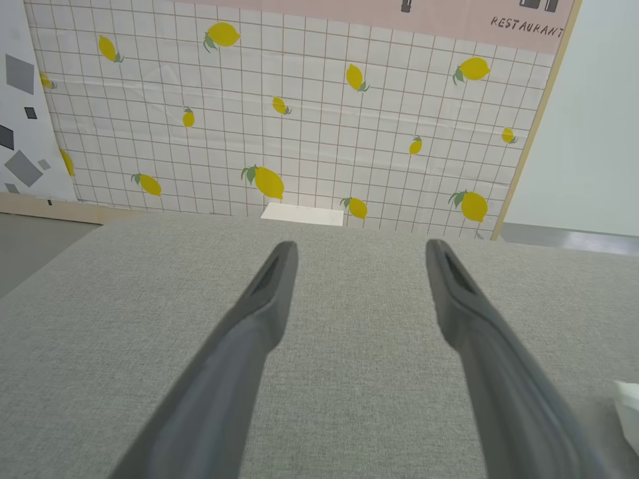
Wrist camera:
the spot at (594, 336) depth: 10.4 inches
the spot at (184, 266) depth: 12.7 inches
the spot at (613, 245) depth: 41.6 inches
the spot at (335, 58) depth: 28.4 inches
the spot at (83, 257) depth: 13.6 inches
the spot at (119, 71) depth: 30.5 inches
